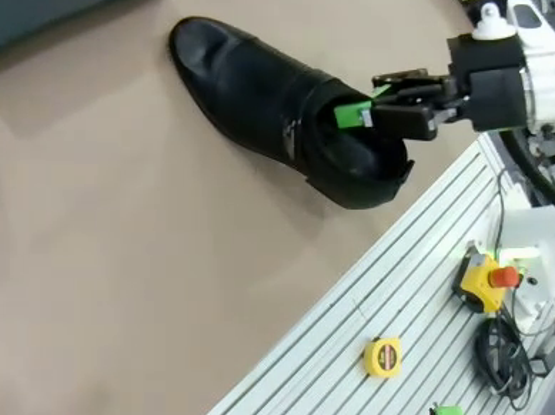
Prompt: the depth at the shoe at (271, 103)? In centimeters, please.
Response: approximately 45.9 cm

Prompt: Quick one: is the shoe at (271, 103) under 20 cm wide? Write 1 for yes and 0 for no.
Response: 1

